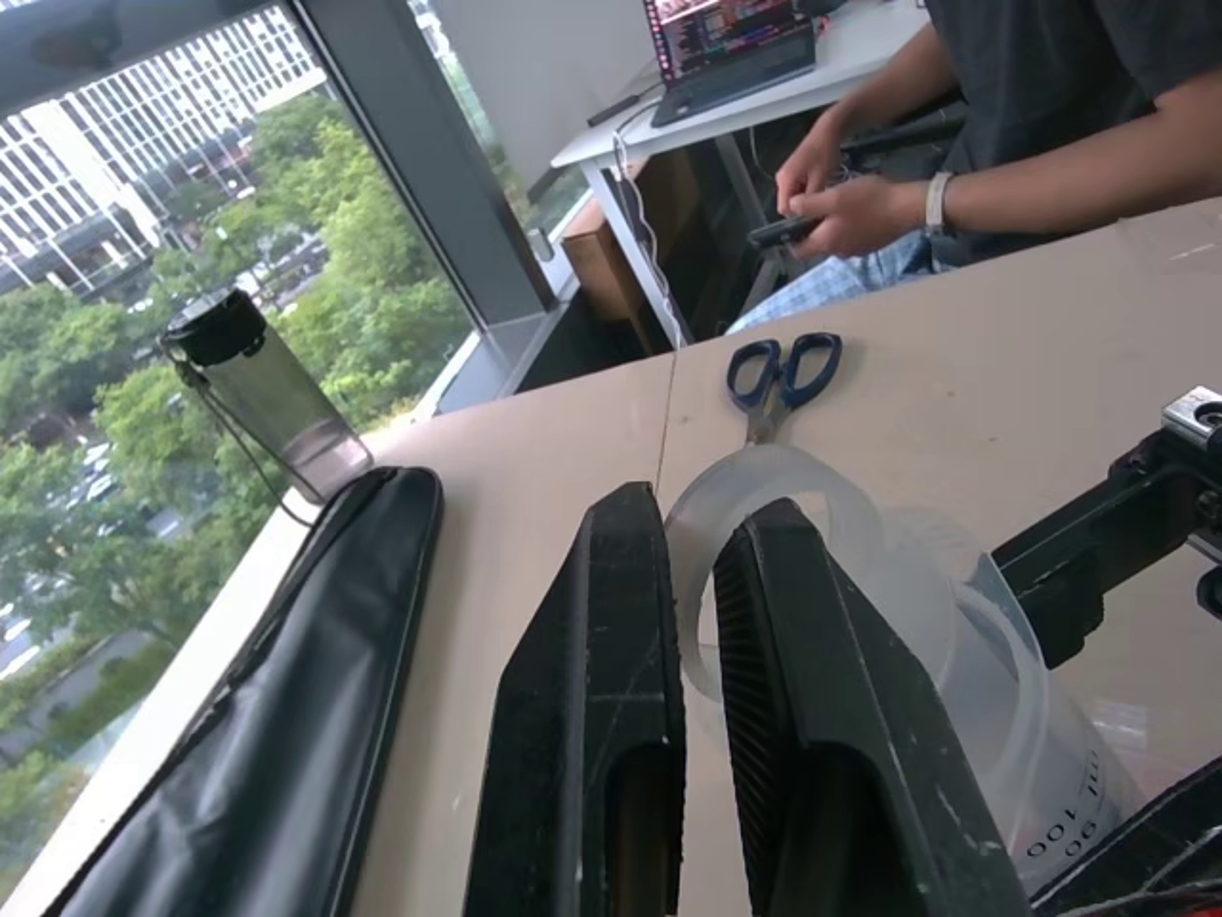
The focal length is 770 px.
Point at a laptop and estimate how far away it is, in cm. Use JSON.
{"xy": [722, 48], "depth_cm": 99.1}
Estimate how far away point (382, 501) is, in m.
0.503
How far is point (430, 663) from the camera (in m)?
0.405
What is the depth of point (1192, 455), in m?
0.156
